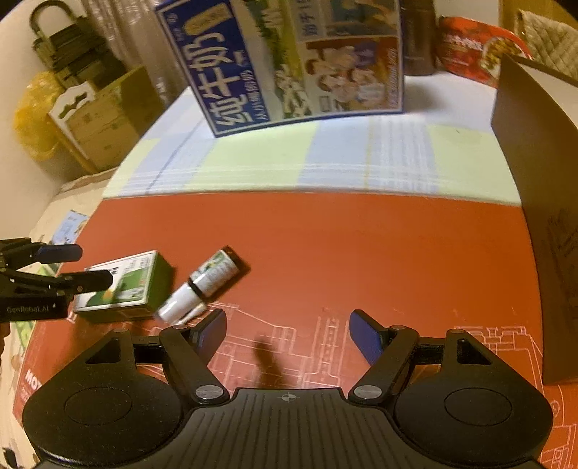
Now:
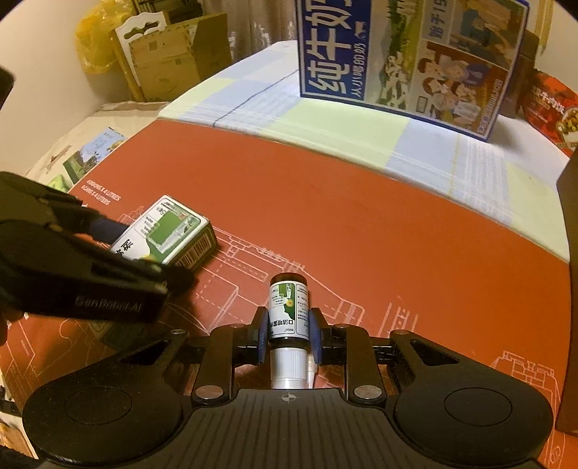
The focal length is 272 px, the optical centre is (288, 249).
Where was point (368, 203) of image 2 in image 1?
[285, 227]
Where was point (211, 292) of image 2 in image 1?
hidden
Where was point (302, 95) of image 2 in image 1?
[216, 136]
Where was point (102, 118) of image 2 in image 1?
[64, 199]
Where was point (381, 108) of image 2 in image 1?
[289, 122]
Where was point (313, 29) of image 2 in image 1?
[200, 74]
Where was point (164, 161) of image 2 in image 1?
[115, 241]
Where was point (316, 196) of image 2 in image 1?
[239, 236]
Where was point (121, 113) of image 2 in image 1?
[80, 190]
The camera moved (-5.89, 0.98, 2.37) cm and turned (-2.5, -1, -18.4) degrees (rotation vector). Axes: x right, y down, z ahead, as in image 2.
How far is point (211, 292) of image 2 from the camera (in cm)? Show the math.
In image 1: hidden, so can't triangulate
Estimated depth ≈ 18.4 cm
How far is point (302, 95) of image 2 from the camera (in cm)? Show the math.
In image 1: (216, 136)
Lens distortion: too large to triangulate
Estimated depth ≈ 33.9 cm
